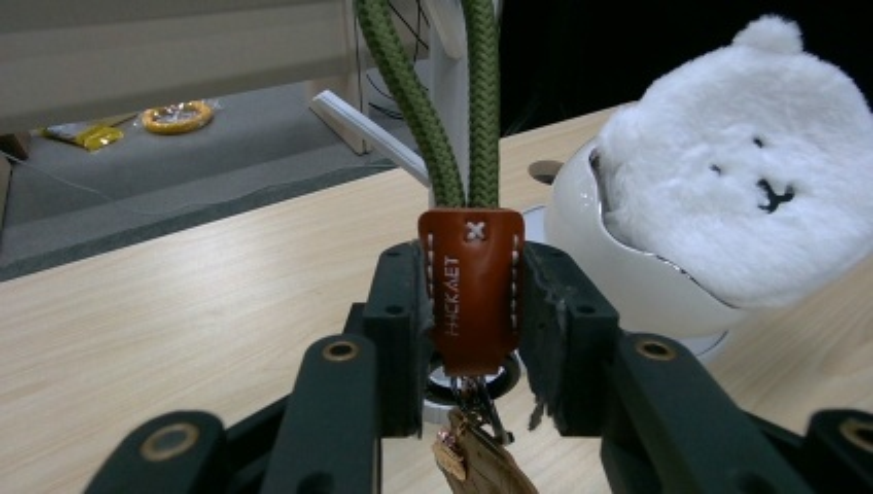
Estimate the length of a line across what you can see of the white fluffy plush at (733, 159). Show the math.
True size ≈ 12.4 cm
Edges: (679, 69), (812, 289)
Size in pixels = √((812 − 679)² + (289 − 69)²) = 257 px
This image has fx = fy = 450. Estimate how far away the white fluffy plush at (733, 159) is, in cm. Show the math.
Depth = focal length × true size / size in pixels = 450 × 12.4 / 257 = 21.7 cm
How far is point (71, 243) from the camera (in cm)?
131.4
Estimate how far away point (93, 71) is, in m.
1.183
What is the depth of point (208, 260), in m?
0.333
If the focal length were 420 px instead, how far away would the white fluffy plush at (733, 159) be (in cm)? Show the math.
Depth = focal length × true size / size in pixels = 420 × 12.4 / 257 = 20.3 cm
